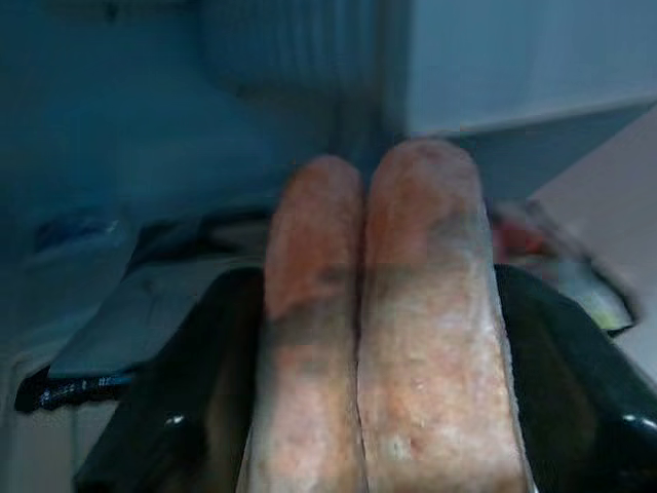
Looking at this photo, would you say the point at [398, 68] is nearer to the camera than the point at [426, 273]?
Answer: No.
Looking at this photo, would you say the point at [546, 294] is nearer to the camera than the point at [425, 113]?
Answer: Yes.
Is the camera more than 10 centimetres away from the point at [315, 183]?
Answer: No.
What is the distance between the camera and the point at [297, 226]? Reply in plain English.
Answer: I'd estimate 7.8 centimetres.
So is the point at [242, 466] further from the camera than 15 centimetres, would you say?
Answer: No.
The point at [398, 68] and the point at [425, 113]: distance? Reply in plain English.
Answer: Approximately 1.6 centimetres.
